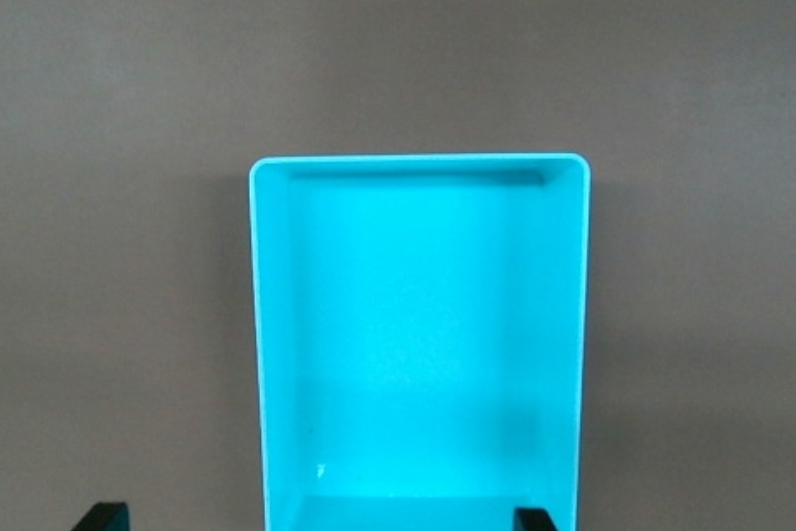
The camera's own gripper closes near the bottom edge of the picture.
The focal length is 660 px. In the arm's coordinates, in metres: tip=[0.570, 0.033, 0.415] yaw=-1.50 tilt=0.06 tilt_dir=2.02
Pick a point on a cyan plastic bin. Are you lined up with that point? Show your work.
Cyan plastic bin: pixel (420, 280)
Going straight down, the gripper lands at: (379, 287)
Offset right in the picture ≈ 0.035 m
Offset up in the picture ≈ 0.006 m
Picture right, in the arm's axes = (cos(yaw), sin(yaw)) = (cos(-1.50), sin(-1.50)) = (0.071, -0.997)
Picture up, in the arm's axes = (-sin(yaw), cos(yaw)) = (0.997, 0.071)
Move = offset right × picture right + offset up × picture up = 0.035 × (0.071, -0.997) + 0.006 × (0.997, 0.071) = (0.008, -0.034) m
New position = tip + move = (0.570, 0.033) + (0.008, -0.034) = (0.578, -0.001) m
Distance to move = √(0.008² + (-0.034)²) = 0.035 m
Lined up (within 0.02 m)? 0.035 ≥ 0.02, so no
